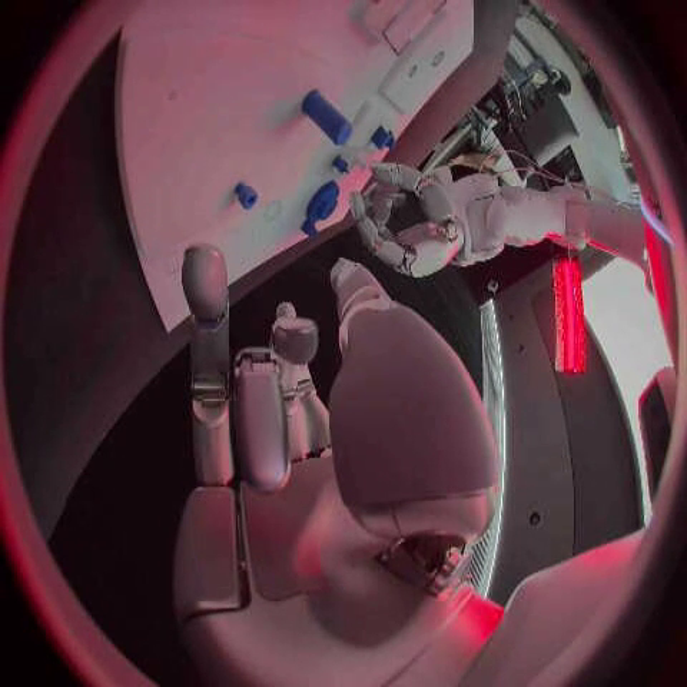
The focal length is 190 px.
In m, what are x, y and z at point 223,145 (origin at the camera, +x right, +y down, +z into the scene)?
(-0.068, -0.094, 0.079)

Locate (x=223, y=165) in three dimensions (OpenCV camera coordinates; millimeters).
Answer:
(-73, -91, 91)

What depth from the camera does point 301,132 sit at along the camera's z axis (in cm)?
11.9

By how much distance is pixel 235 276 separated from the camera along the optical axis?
23.1cm

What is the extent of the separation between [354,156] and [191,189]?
0.726ft

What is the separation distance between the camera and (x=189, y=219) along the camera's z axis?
10.0 cm

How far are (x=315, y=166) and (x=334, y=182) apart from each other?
0.072 metres

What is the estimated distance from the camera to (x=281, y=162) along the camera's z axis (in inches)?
5.23

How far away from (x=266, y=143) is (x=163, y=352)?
9.36 inches

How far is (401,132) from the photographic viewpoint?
0.248m

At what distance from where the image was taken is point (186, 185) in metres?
0.079

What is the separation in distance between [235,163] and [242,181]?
0.72 inches

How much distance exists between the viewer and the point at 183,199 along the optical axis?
3.31 inches

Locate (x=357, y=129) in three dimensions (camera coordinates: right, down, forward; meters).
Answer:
(0.022, -0.197, 0.169)

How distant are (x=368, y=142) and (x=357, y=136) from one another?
41 millimetres

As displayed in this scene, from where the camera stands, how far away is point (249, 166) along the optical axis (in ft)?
0.361

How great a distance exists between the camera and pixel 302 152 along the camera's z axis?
0.142 metres
